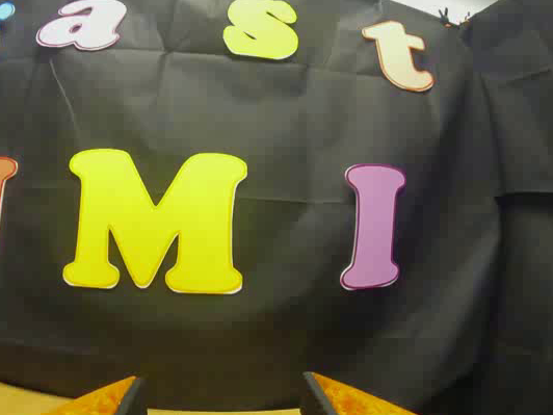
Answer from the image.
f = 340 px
### Under 100 centimetres from the camera, pixel (212, 180)?
A) No
B) Yes
B

### Between pixel (87, 2) and pixel (212, 180), how far is it?
A) 76.5 centimetres
B) 168.2 centimetres
A

### Give the depth of pixel (142, 248) relative to the camera.
A) 270.2 centimetres
B) 57.9 centimetres
C) 26.8 centimetres
D) 125.1 centimetres
B

### Not the pixel distance, the real one: how far is pixel (385, 283) from pixel (34, 374)?
A) 81.6 centimetres
B) 143.3 centimetres
A

### how far away is pixel (204, 327) from the camera in this shot
A) 128.3 centimetres
B) 59.2 centimetres
C) 12.6 centimetres
D) 27.3 centimetres
B

### Tell me how far into the scene pixel (261, 76) sits, measured from the camera.
A) 76.1 centimetres
B) 46.9 centimetres
C) 123.5 centimetres
D) 200.3 centimetres
A

### From this vantage point, how far off is pixel (87, 2)?
A) 69.3 centimetres
B) 41.3 centimetres
A

### Estimate, in the real 3D scene, the distance from pixel (204, 327) to pixel (142, 248).
A) 45.4 centimetres
B) 21.0 centimetres
B

